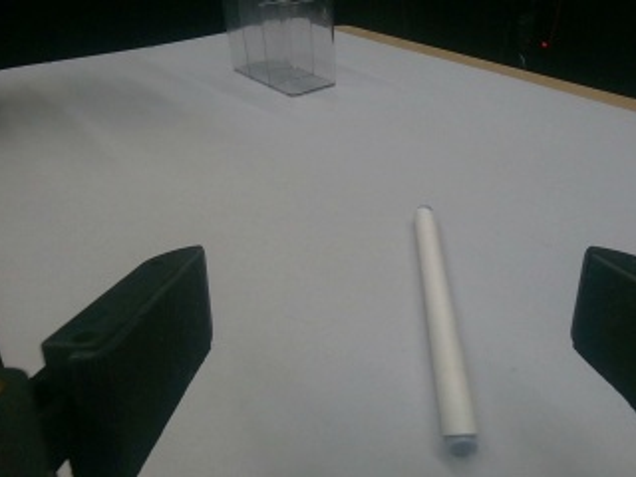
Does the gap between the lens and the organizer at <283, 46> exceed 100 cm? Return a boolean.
false
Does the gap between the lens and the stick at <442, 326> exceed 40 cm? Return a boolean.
false
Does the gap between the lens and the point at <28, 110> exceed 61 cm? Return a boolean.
false
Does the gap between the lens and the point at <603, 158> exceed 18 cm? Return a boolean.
true
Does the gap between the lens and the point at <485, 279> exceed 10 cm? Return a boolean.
true
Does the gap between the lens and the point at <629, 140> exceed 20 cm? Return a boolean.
true
